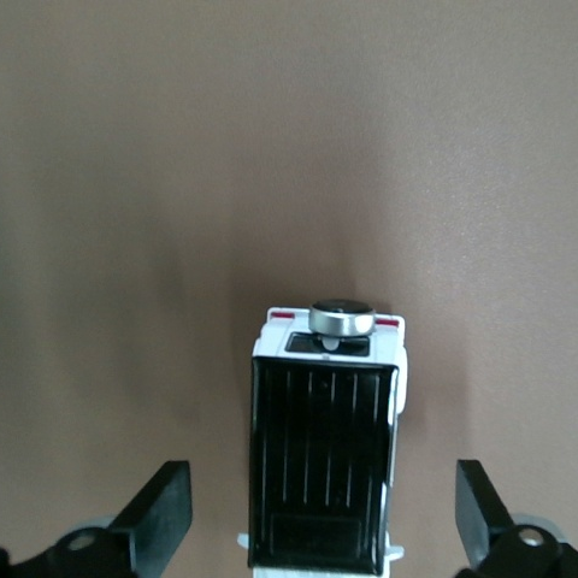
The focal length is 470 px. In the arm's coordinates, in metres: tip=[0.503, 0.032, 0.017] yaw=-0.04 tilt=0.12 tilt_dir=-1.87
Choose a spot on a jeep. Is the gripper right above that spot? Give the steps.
Jeep: at (325, 452)
Where the gripper would land: (323, 470)
Gap right in the picture ≈ 0.004 m
Gap up in the picture ≈ 0.023 m
Picture right, in the arm's axes = (cos(yaw), sin(yaw)) = (cos(-0.04), sin(-0.04)) = (0.999, -0.040)
Picture up, in the arm's axes = (-sin(yaw), cos(yaw)) = (0.040, 0.999)
Move = gap right * picture right + gap up * picture up = 0.004 * (0.999, -0.040) + 0.023 * (0.040, 0.999) = (0.005, 0.023) m
Goal = tip + move = (0.503, 0.032) + (0.005, 0.023) = (0.508, 0.055) m
Length of the move = sqrt(0.005^2 + 0.023^2) = 0.024 m
Lined up (within 0.02 m)? 0.024 >= 0.02, so no
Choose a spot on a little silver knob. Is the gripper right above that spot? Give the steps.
Little silver knob: at (342, 318)
Where the gripper would land: (323, 470)
Gap right in the picture ≈ 0.009 m
Gap up in the picture ≈ 0.058 m
Picture right, in the arm's axes = (cos(yaw), sin(yaw)) = (cos(-0.04), sin(-0.04)) = (0.999, -0.040)
Picture up, in the arm's axes = (-sin(yaw), cos(yaw)) = (0.040, 0.999)
Move = gap right * picture right + gap up * picture up = 0.009 * (0.999, -0.040) + 0.058 * (0.040, 0.999) = (0.011, 0.058) m
Goal = tip + move = (0.503, 0.032) + (0.011, 0.058) = (0.514, 0.090) m
Length of the move = sqrt(0.011^2 + 0.058^2) = 0.059 m
Lined up (within 0.02 m)? 0.059 >= 0.02, so no
